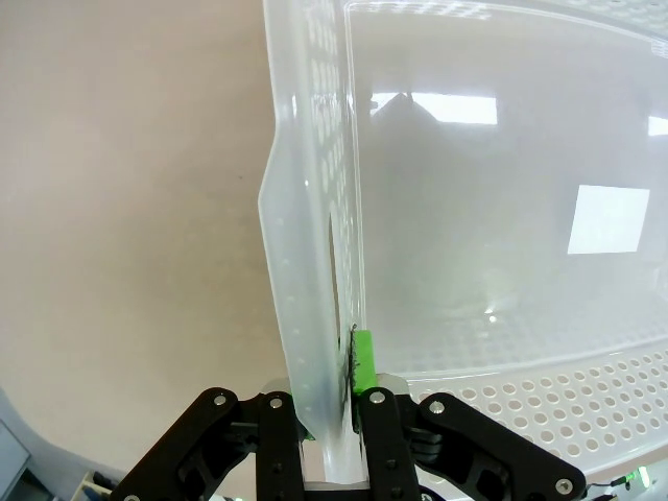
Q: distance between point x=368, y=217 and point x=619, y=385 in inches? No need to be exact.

around 7 inches

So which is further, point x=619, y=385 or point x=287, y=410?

point x=619, y=385

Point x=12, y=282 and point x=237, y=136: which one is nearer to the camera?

point x=237, y=136

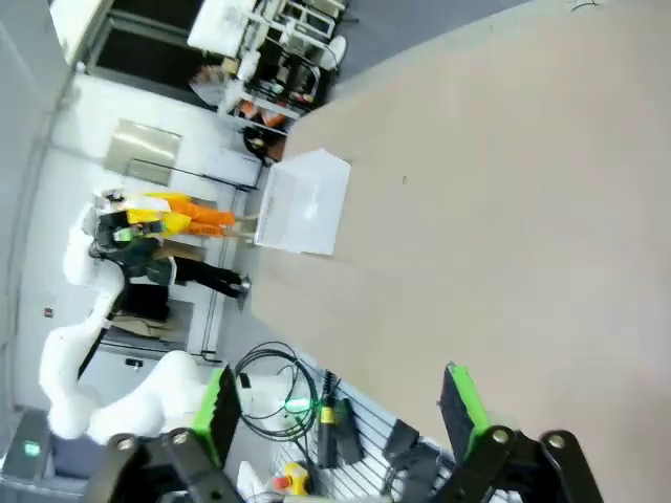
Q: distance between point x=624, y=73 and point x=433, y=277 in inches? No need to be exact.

around 14 inches

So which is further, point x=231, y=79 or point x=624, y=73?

point x=231, y=79

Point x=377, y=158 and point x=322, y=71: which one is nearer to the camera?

point x=377, y=158

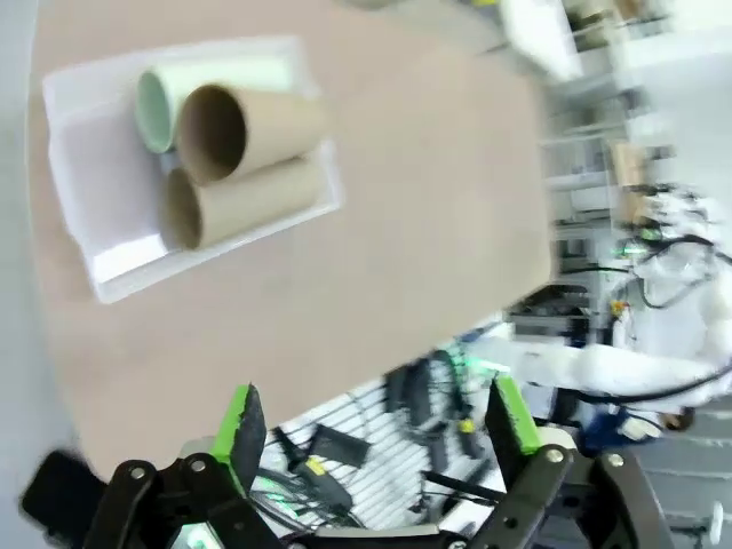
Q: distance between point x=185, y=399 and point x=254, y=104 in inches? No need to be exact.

around 13 inches

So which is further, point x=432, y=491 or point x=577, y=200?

point x=577, y=200

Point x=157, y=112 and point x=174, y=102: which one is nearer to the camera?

point x=174, y=102

